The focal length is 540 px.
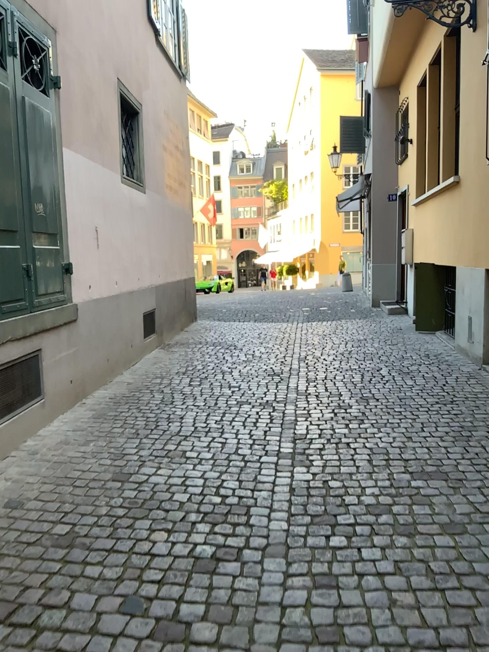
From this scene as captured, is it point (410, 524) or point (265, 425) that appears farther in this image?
point (265, 425)

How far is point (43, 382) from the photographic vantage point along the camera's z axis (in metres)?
4.00

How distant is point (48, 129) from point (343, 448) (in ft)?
10.7

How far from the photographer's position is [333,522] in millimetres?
2600

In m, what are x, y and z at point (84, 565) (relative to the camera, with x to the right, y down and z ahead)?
(-0.67, 1.03, 2.27)

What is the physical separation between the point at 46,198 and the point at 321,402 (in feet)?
9.06

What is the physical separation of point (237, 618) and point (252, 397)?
9.84 feet

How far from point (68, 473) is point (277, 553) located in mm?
1466

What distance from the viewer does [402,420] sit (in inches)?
160

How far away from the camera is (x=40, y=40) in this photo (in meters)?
4.21

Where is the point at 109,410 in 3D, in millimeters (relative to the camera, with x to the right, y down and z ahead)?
(-1115, 759, 4527)

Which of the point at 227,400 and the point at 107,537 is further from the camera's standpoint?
the point at 227,400

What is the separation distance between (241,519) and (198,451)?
99 centimetres

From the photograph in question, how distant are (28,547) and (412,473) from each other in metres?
2.04

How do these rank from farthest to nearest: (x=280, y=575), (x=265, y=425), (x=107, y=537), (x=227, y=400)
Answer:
(x=227, y=400) > (x=265, y=425) > (x=107, y=537) > (x=280, y=575)

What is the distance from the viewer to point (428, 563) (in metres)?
2.21

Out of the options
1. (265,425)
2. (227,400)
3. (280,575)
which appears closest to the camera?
(280,575)

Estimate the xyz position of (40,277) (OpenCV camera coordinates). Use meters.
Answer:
(-1.48, -0.30, 3.97)

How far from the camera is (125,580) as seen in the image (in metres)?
2.16

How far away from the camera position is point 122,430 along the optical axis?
4.02 m

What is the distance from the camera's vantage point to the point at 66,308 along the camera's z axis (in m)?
4.43

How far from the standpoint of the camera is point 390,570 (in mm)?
2170
